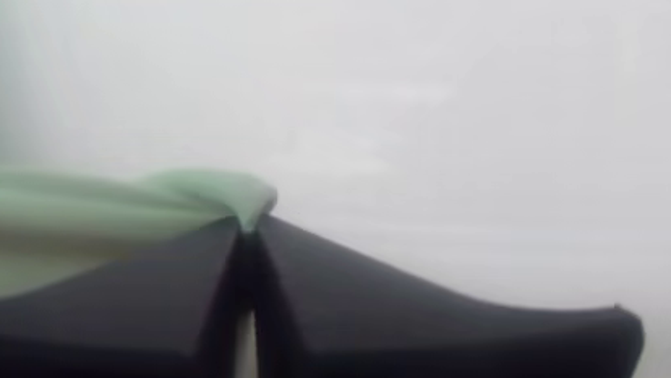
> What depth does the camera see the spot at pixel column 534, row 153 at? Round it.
58 cm
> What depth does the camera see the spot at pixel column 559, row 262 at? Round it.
63 cm
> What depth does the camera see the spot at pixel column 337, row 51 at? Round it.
57 cm
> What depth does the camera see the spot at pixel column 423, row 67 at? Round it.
56 cm
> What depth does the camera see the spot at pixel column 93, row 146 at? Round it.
70 cm
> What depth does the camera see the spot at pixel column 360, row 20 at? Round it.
55 cm
